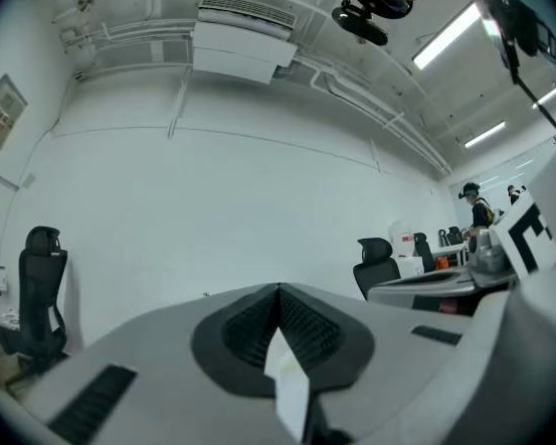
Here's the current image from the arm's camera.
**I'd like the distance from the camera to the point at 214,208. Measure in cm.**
90.4

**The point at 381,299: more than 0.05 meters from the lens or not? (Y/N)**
Y

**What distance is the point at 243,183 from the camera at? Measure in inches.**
39.1

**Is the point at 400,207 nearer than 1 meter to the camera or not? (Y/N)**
N

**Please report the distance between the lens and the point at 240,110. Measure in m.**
1.074

